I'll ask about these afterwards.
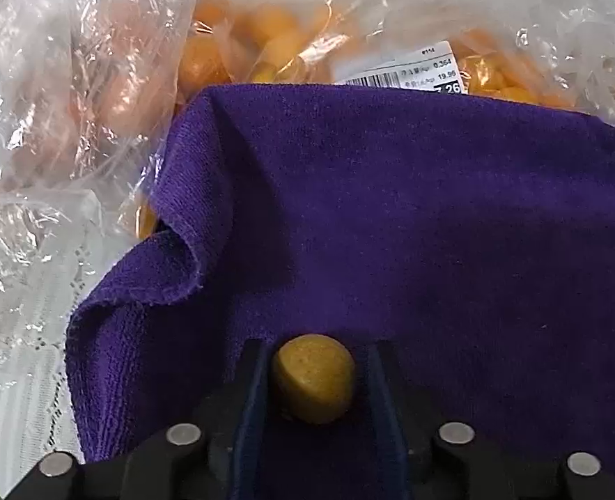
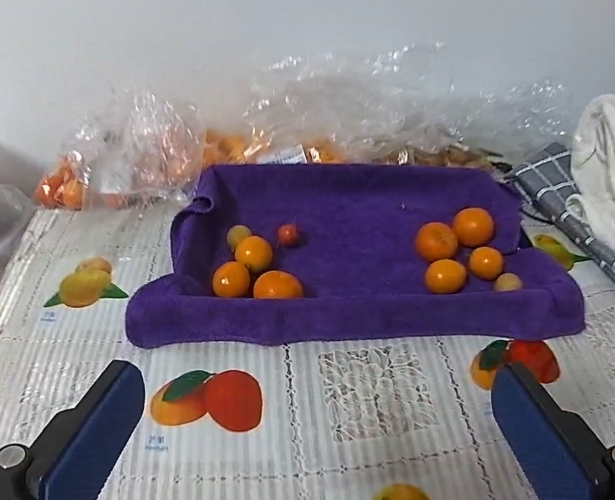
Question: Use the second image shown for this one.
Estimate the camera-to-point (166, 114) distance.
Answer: roughly 0.470 m

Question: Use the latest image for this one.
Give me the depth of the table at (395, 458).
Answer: roughly 0.260 m

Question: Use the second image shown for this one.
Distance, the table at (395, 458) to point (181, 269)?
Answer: roughly 0.222 m

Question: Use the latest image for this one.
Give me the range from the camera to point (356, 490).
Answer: roughly 0.242 m

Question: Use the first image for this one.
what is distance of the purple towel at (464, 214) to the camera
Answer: roughly 0.165 m

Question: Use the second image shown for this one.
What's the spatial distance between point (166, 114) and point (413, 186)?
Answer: roughly 0.302 m

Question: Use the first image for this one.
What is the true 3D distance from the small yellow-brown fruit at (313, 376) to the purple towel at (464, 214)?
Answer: roughly 0.095 m

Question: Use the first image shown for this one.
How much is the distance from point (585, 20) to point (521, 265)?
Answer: roughly 0.138 m

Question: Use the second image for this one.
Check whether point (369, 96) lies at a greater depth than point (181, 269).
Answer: yes

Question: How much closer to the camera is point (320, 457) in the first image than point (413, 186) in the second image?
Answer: 0.365 m

